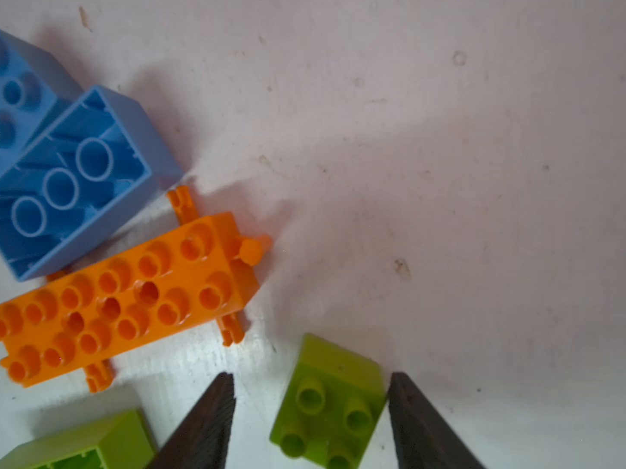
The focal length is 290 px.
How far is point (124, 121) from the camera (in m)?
0.10
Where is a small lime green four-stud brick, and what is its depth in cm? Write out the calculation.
Location: (328, 413)
Endpoints: (286, 390), (375, 428)
Span in pixels = √((375 - 286)² + (428 - 390)²) = 97 px
Physical span ≈ 2.9 cm
Distance from the camera = focal length · physical span / span in pixels = 290 · 2.9 / 97 = 8.7 cm
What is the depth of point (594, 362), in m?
0.10
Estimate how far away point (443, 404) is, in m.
0.11
